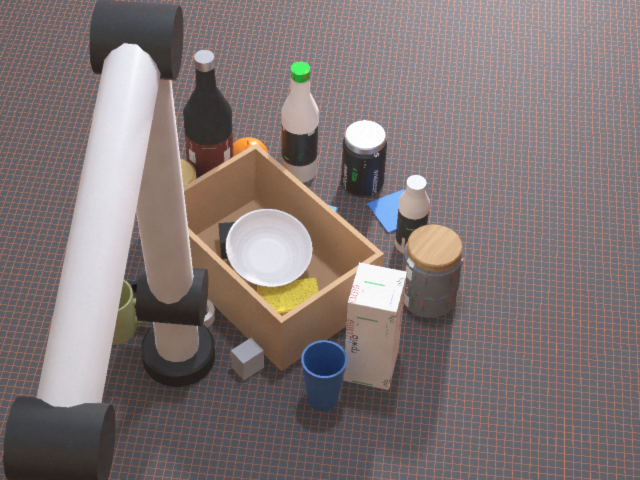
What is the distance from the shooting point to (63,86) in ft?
8.04

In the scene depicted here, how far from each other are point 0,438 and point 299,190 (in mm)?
585

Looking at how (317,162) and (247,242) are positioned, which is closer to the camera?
(247,242)

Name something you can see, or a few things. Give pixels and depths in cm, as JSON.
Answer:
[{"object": "bottle", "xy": [300, 126], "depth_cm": 221.0}, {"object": "block", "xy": [247, 358], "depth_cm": 202.4}]

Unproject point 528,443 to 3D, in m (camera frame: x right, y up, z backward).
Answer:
(0.301, -0.294, -1.990)

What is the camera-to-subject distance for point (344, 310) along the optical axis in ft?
6.84

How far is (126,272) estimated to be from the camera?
85.82 inches

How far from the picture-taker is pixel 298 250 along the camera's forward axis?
7.061 ft

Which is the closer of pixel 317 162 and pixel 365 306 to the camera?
pixel 365 306

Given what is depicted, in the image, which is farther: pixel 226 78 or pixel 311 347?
pixel 226 78

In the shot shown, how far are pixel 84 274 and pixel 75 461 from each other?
0.631ft

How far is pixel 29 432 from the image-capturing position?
4.261 ft

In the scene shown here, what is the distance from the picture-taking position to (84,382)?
1335mm

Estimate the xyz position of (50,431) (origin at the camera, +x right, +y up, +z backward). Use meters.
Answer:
(-0.254, -0.180, -1.298)

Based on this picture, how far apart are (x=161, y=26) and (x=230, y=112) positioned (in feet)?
2.15

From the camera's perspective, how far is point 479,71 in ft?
8.20

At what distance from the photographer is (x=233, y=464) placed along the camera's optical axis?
6.422 ft

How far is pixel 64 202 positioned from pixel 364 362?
604 mm
